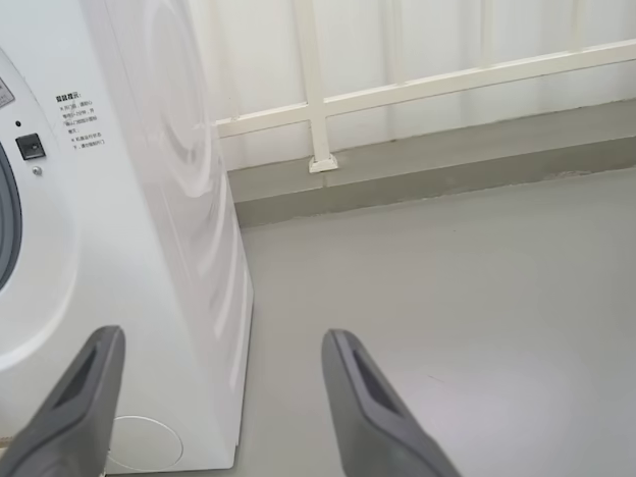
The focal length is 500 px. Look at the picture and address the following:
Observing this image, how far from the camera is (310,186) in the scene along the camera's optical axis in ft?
4.063

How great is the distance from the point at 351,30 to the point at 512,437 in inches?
35.48

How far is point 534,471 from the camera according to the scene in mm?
593

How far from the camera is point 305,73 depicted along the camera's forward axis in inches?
47.11

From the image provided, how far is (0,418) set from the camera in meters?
0.546

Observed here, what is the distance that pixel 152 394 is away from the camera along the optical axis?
533 mm

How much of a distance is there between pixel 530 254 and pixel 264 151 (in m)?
0.661

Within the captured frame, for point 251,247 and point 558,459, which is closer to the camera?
point 558,459

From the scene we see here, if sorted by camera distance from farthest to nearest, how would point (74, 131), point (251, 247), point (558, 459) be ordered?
point (251, 247) > point (558, 459) > point (74, 131)

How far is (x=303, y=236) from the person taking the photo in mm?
1177

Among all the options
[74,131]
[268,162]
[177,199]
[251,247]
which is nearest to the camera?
[74,131]

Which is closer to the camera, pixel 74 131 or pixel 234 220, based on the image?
pixel 74 131

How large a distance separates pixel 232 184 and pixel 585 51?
80.7cm

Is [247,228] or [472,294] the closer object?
[472,294]

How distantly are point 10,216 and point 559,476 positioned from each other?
629mm

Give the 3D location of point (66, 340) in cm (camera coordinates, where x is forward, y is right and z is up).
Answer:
(49.3, -26.5, -11.0)

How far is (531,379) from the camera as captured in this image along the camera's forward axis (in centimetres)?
71.6

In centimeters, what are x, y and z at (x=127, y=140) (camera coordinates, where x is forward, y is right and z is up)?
(40.6, -15.8, 8.3)

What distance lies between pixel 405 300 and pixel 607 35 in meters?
0.746

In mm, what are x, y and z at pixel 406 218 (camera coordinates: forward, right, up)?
(1178, 186, 41)

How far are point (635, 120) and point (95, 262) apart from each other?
1225 millimetres

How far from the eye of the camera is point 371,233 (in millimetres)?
1139

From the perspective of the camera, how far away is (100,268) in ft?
1.485
